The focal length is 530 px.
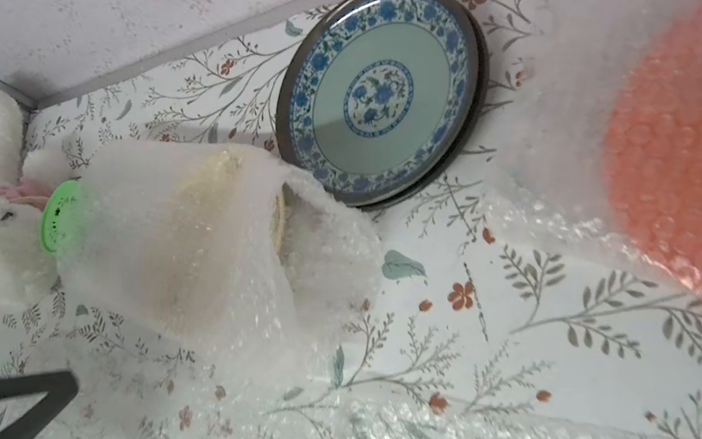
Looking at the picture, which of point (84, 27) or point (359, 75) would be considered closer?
point (359, 75)

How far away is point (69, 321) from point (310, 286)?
304 mm

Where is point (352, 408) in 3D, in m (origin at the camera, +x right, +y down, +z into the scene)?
(0.000, 0.114, 0.324)

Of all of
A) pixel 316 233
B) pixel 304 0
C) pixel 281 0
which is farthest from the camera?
pixel 281 0

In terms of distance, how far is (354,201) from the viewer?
0.349 metres

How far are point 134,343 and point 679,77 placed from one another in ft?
1.437

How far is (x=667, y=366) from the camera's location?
0.247m

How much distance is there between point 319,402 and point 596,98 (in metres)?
0.234

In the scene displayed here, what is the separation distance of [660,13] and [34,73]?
0.720m

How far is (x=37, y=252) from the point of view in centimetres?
50.2

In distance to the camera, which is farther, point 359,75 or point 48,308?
point 48,308

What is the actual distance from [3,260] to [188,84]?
0.236 meters

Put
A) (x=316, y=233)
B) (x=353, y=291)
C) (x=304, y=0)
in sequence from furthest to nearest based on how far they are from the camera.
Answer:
(x=304, y=0), (x=316, y=233), (x=353, y=291)

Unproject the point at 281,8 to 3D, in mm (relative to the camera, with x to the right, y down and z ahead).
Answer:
(-65, -179, 507)

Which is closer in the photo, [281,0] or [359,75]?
[359,75]

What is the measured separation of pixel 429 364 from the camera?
308 millimetres

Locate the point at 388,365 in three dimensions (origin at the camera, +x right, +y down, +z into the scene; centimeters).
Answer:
(2.3, 8.6, 32.2)

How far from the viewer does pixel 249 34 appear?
51.1 centimetres

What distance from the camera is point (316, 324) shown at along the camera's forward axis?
36.0cm

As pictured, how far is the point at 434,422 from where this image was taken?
294mm

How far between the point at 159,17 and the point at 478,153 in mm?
404

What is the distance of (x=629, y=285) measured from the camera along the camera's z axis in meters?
0.269

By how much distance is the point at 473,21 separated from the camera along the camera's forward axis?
348 millimetres
